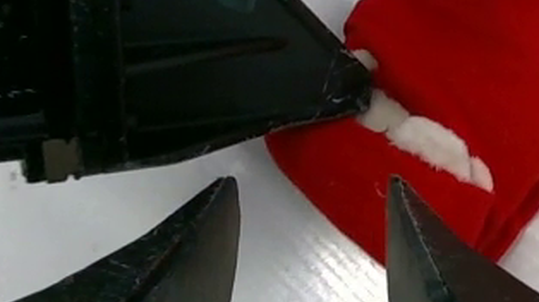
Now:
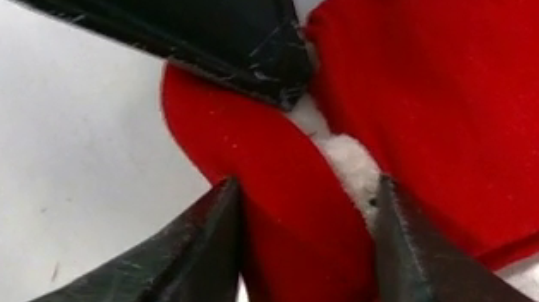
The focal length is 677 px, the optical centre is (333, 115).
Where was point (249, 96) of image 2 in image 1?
[337, 120]
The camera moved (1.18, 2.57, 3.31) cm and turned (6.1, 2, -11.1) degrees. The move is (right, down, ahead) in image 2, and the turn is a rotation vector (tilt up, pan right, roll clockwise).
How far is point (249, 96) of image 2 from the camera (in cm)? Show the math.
Same point in image 1: (337, 120)
Lens distortion: small
With the camera's turn undone = (337, 120) rotated by (-6.1, -2, 11.1) degrees = (305, 190)
Disparity in y = 190 − 96 = 94 px
Pixels from centre = 190 − 115 = 75 px
Depth = (focal length × move down − pixels from centre × move ahead) ÷ disparity = (677 × 2.57 − 75 × 3.31) ÷ 94 = (1739.89 − 248.25) ÷ 94 = 1491.64 ÷ 94 = 15.9 cm
